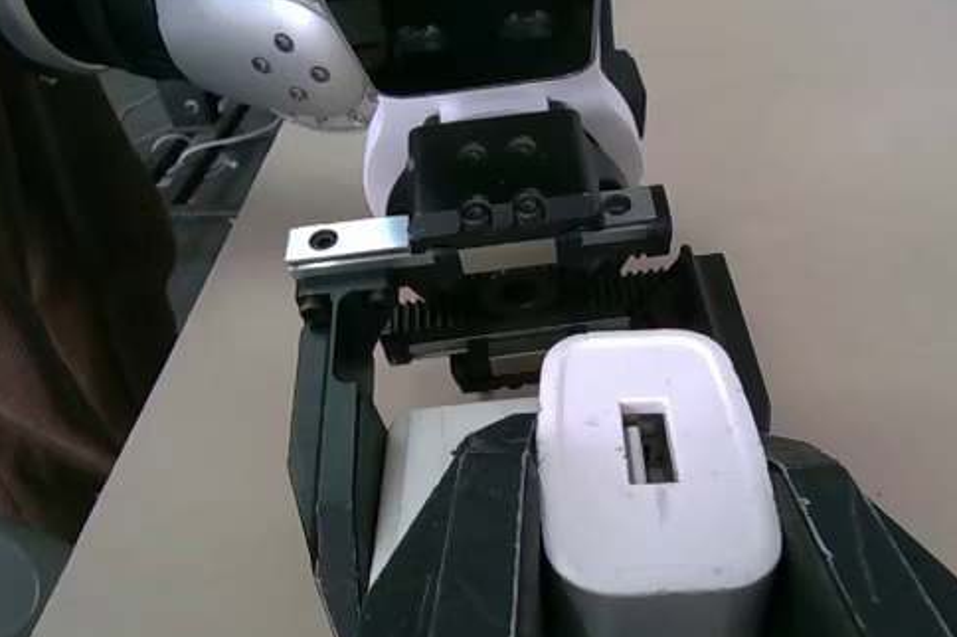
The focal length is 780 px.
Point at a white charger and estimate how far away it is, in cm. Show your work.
Position in the image: (659, 507)
Opposite edges: (549, 573), (776, 562)
Apparent size = √((776 - 549)² + (573 - 562)²) = 227 px
Physical size ≈ 2.1 cm
Depth = focal length × physical size / apparent size = 780 × 2.1 / 227 = 7.2 cm
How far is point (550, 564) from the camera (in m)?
0.072
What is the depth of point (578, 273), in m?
0.162
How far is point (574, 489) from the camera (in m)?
0.077
